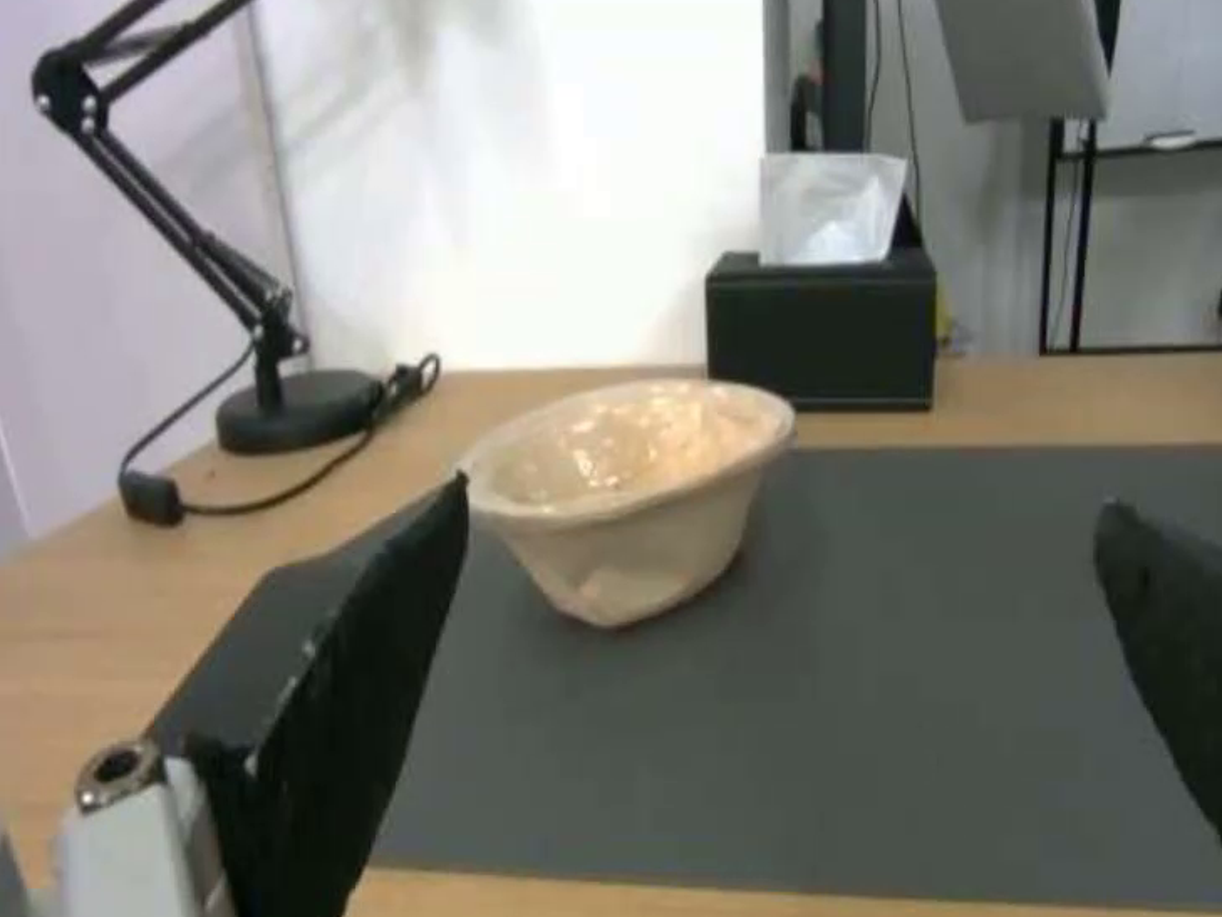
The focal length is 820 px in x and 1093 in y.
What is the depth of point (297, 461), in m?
0.714
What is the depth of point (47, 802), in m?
0.373
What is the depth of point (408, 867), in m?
0.333
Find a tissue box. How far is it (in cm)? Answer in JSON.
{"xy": [820, 336], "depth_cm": 71.8}
